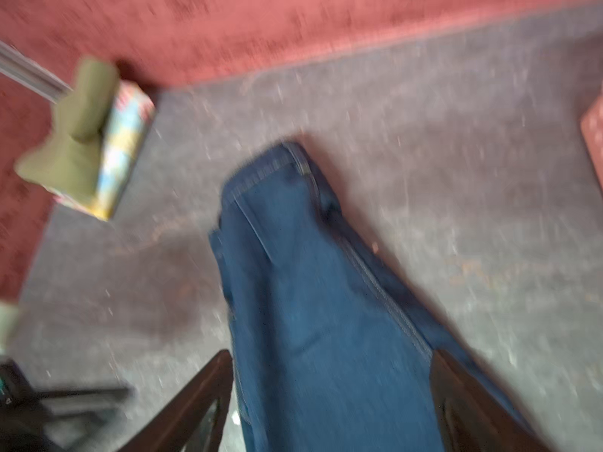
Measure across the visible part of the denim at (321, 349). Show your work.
True size ≈ 20.7 cm
Opposite edges: (240, 417), (402, 283)
Size in pixels = √((402 - 240)² + (417 - 283)²) = 210 px
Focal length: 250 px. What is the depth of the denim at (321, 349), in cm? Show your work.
Depth = focal length × true size / size in pixels = 250 × 20.7 / 210 = 24.6 cm
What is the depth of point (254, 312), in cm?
28.6
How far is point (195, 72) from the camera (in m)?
0.495
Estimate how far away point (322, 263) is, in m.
0.255
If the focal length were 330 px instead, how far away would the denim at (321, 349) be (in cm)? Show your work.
Depth = focal length × true size / size in pixels = 330 × 20.7 / 210 = 32.5 cm
